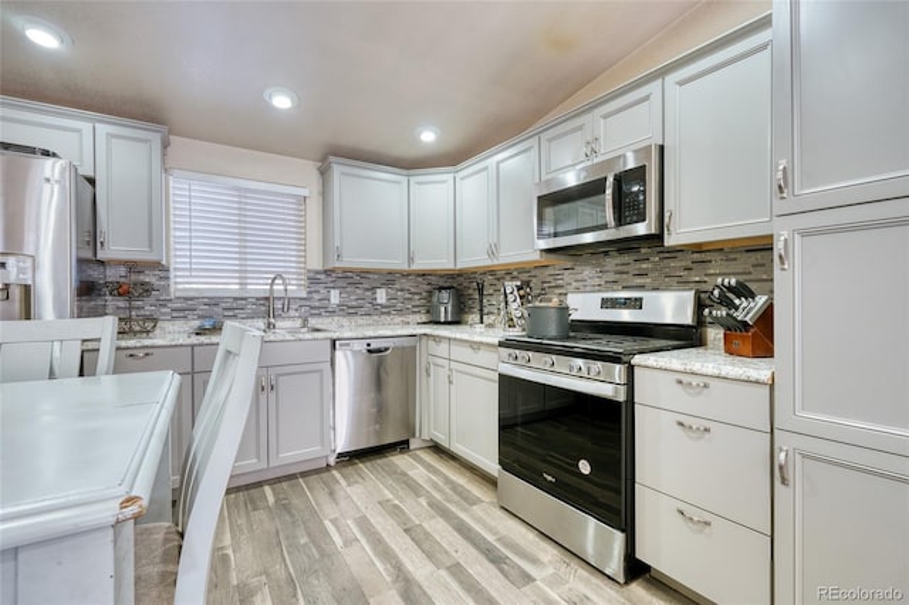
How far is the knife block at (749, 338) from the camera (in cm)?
153.9
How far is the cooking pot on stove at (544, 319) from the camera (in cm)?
211.9
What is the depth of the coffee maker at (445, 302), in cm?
352.1
